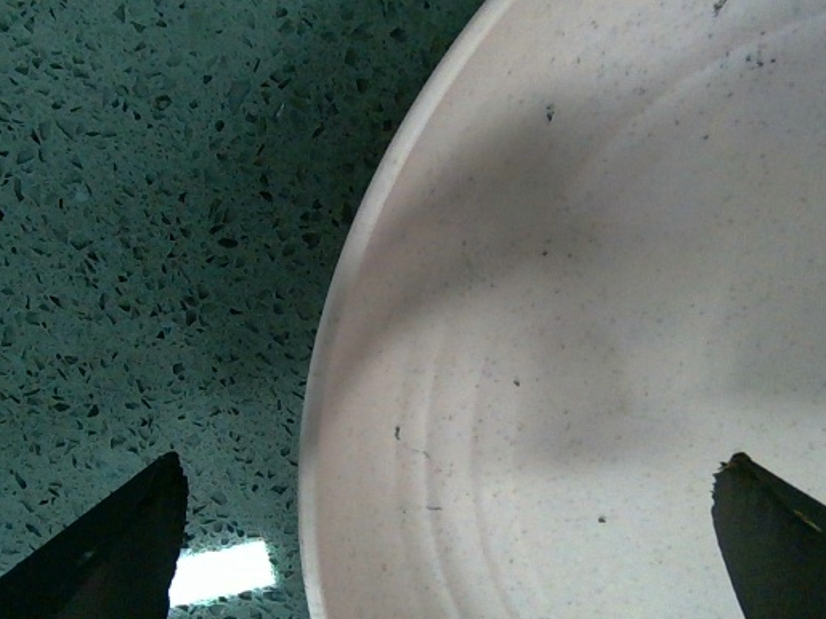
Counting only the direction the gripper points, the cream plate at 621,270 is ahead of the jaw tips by 1.2 inches.
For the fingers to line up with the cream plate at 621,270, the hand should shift 1.3 inches to the right.
